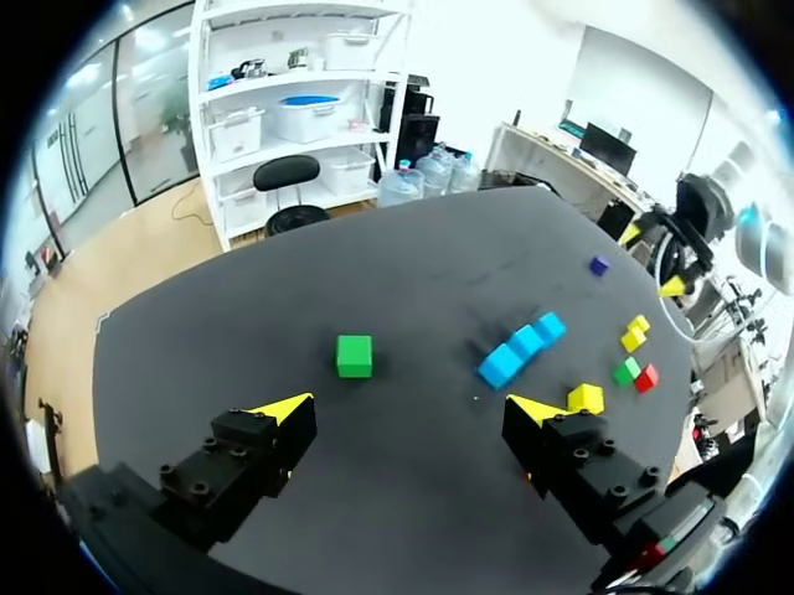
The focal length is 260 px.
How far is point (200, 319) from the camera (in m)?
0.241
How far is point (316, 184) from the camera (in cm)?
158.0
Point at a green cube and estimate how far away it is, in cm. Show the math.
Pixel: (354, 355)
Edges: (335, 357), (372, 357)
Span in the image = 372 - 335 = 37 px
Real span ≈ 3.3 cm
Depth = focal length * real span / span in the image = 260 * 3.3 / 37 = 23.2 cm
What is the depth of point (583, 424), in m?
0.064
